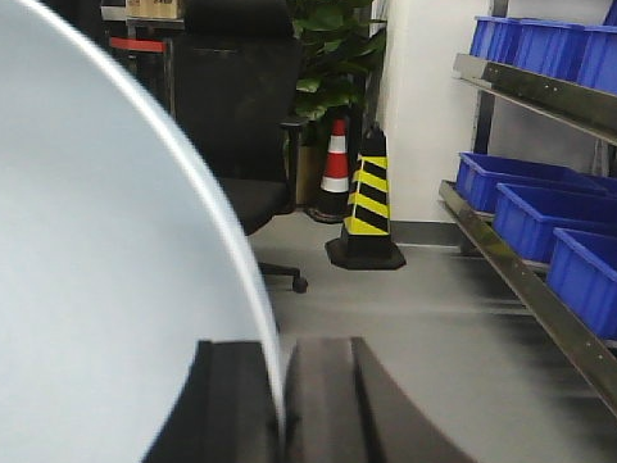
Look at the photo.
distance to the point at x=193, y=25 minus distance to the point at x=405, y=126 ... -0.76 meters
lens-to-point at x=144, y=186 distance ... 0.13 meters
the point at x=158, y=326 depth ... 0.14 meters
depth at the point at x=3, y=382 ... 0.15 meters
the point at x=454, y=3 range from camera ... 2.79 meters
